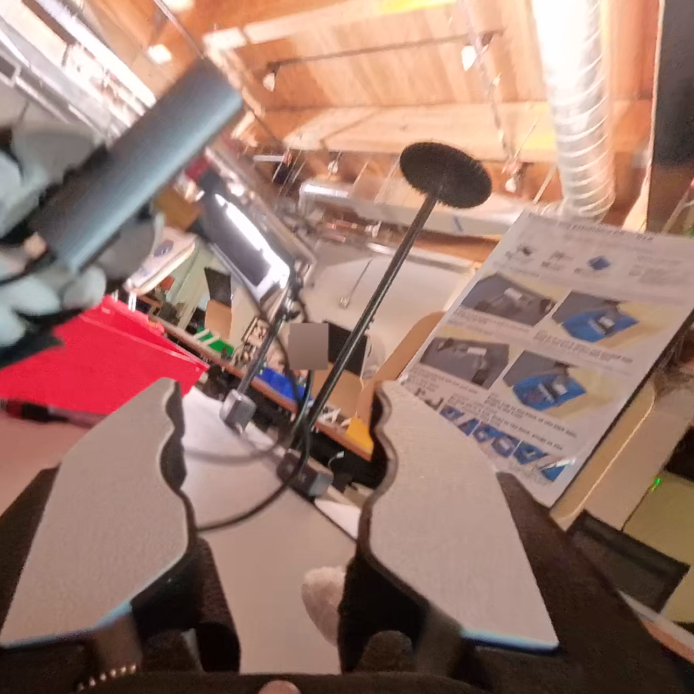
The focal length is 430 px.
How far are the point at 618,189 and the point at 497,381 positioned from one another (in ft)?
10.901

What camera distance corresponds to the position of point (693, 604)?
508.2cm

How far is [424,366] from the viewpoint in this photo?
28.31 inches

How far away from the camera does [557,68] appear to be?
2340 mm

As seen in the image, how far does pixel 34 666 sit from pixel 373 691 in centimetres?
4.4

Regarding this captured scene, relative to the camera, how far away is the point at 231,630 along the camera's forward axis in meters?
0.226

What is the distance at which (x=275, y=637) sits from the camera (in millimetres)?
259

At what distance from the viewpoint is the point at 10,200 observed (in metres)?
0.192

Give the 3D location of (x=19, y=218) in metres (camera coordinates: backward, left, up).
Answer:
(-0.202, 0.163, 0.062)

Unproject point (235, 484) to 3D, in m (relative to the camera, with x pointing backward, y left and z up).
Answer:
(-0.513, 0.144, -0.176)

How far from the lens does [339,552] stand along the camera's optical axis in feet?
1.613

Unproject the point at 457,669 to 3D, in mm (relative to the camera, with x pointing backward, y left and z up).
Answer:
(-60, -16, -47)

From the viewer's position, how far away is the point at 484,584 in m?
0.068

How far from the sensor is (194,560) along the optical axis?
0.215 ft
